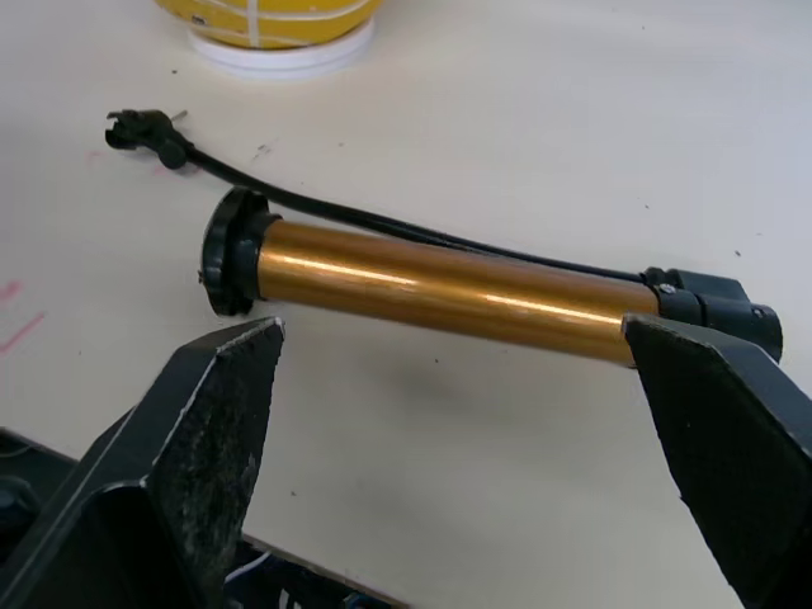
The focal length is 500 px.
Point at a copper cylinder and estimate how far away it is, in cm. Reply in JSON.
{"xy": [426, 286], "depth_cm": 16.5}
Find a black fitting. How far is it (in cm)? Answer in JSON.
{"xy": [241, 221], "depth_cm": 17.2}
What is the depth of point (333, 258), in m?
0.167
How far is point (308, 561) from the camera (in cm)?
13.7
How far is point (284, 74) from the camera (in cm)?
30.1
